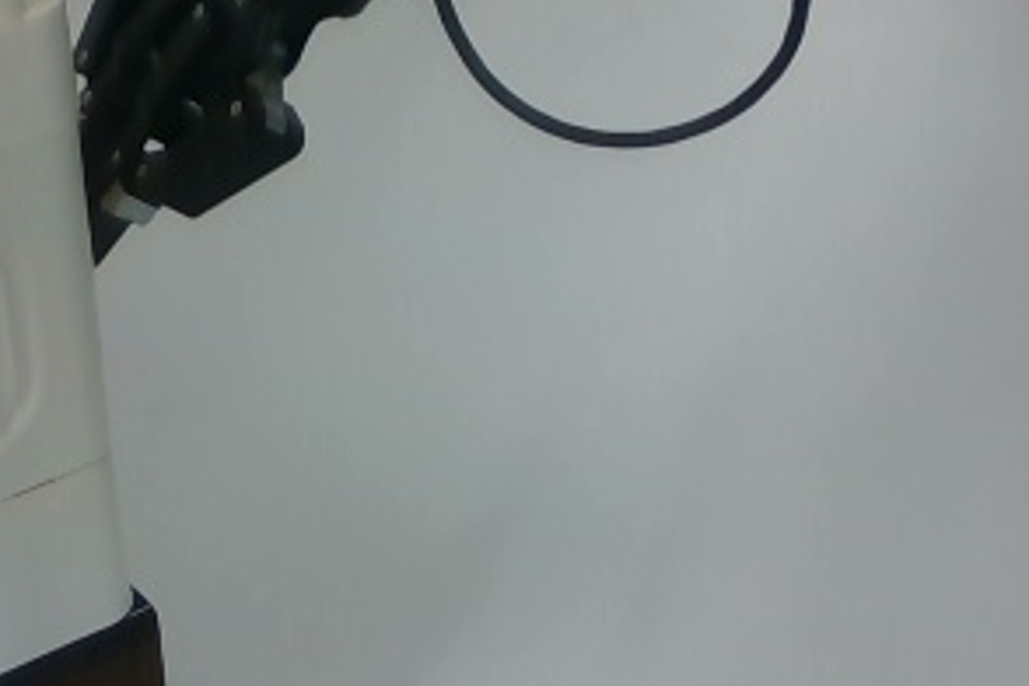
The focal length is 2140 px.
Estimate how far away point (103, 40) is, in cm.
77.7
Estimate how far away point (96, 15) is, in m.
0.781
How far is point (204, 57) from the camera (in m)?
0.722
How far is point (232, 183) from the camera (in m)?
0.723
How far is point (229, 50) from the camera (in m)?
0.713
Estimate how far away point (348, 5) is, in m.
0.714
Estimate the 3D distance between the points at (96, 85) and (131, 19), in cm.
2.8
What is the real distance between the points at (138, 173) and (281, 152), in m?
0.053
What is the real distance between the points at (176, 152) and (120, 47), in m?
0.060
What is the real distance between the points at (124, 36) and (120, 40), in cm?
0.2
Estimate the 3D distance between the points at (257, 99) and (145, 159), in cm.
4.8
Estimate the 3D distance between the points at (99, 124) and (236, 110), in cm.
9.4
